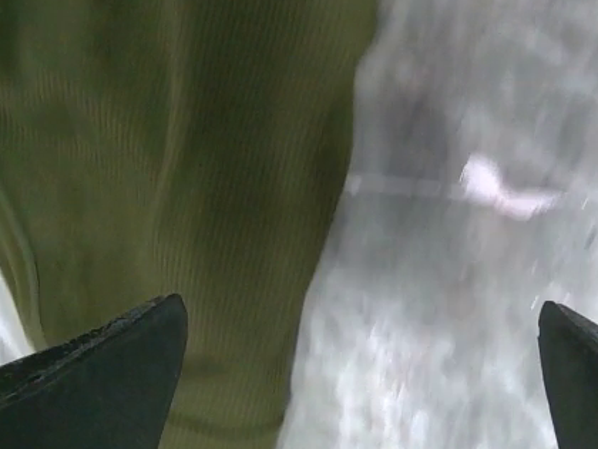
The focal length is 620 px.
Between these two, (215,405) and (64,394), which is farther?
(215,405)

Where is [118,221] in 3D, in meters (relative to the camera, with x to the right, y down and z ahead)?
(-0.059, -0.001, 0.215)

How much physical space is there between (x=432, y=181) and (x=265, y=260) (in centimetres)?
6.1

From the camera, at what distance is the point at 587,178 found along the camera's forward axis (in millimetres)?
189

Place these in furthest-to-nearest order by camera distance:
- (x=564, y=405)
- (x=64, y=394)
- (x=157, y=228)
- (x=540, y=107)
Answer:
(x=157, y=228) > (x=540, y=107) > (x=564, y=405) > (x=64, y=394)

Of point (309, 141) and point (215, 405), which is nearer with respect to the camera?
point (309, 141)

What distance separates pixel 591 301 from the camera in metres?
0.195

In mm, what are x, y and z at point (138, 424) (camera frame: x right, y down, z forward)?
(-31, 40, 127)

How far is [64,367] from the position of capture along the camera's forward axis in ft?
0.337

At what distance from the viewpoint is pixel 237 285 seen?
0.208 m

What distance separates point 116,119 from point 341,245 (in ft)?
0.271

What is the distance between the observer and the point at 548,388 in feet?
0.439

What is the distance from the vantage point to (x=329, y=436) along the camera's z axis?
224 millimetres

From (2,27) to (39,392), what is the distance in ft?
0.492

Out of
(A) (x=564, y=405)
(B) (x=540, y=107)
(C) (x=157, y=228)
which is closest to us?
(A) (x=564, y=405)

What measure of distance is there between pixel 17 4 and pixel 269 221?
3.99 inches

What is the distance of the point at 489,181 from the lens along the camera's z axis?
0.196m

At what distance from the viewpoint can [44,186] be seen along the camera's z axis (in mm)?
217

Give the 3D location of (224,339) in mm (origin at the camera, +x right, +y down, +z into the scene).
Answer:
(-24, 39, 211)

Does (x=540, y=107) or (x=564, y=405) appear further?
(x=540, y=107)

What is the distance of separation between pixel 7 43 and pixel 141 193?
60mm

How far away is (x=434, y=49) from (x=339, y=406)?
128 mm

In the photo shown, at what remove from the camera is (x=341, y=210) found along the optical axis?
0.685 feet
